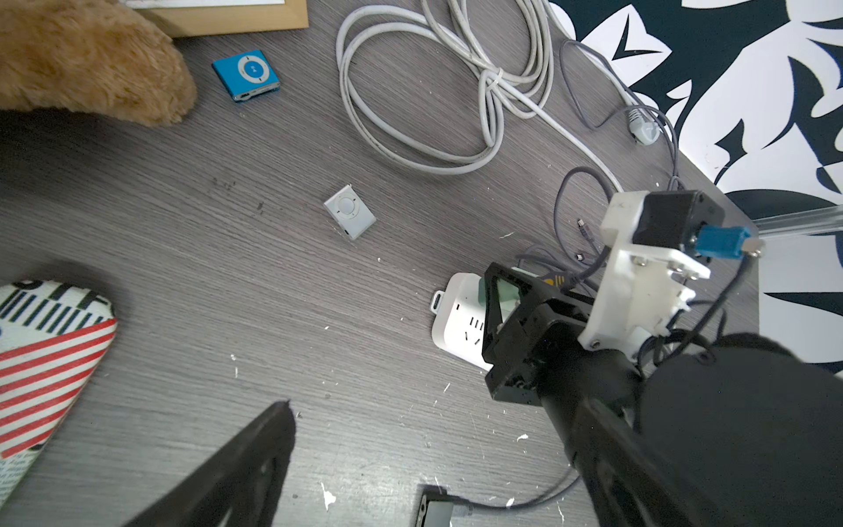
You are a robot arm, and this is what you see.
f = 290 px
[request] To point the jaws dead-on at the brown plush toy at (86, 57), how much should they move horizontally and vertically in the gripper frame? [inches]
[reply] It's 8 in left and 4 in up.
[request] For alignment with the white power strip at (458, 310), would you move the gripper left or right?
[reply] Easy: right.
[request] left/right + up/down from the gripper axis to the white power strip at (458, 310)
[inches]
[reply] It's 1 in right and 3 in down.
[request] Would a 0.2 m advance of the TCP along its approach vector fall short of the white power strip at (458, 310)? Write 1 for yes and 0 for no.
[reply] 0
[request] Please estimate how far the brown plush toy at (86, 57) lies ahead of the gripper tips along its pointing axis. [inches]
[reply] 5 in forward.
